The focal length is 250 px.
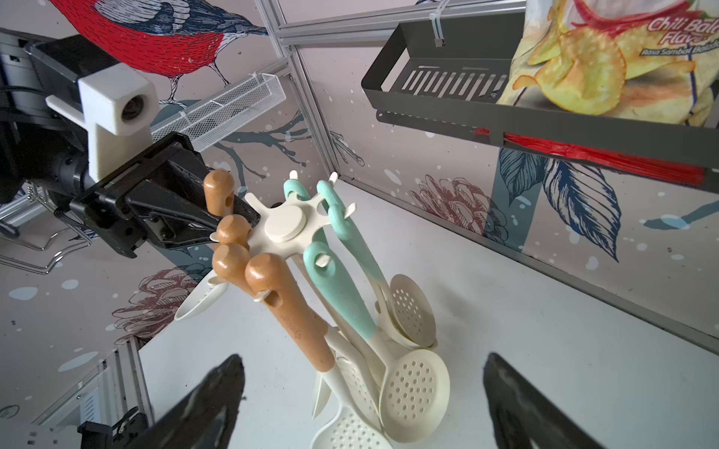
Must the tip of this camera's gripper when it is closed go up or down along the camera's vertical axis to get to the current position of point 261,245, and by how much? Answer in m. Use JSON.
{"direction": "up", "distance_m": 0.037}

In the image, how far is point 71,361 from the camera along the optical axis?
599mm

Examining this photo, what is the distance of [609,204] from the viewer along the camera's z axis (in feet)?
1.338

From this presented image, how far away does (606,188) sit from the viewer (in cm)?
39.7

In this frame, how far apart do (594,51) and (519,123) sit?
6.8cm

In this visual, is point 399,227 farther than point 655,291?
Yes

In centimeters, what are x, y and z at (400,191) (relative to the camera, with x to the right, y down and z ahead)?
(11.9, -8.4, 75.3)

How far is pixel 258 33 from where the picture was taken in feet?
2.054

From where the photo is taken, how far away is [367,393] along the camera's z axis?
276mm

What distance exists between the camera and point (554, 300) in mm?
467

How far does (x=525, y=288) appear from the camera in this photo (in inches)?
19.40

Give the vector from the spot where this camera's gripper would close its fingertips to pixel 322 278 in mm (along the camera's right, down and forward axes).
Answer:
(-23, -20, 51)

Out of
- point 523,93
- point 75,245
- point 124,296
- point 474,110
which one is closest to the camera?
point 523,93

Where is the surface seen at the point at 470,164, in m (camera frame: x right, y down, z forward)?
(0.237, -0.115, 0.544)

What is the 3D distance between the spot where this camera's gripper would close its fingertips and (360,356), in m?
0.196

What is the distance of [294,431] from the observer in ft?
1.446

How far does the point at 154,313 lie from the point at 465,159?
0.881m

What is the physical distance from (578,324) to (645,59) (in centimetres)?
40.3

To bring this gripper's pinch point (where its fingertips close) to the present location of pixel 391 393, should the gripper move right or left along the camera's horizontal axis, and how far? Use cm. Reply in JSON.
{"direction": "right", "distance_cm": 3.7}

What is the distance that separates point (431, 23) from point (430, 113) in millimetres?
136

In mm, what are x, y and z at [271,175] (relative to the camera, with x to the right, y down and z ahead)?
(-278, -135, 790)

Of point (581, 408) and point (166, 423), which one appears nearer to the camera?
point (166, 423)

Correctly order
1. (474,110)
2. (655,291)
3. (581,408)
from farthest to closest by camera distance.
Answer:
(655,291), (581,408), (474,110)

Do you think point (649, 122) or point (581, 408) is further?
point (581, 408)

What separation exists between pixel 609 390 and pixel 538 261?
0.228 metres

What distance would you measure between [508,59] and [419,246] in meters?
0.390

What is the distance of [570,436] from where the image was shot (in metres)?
0.062
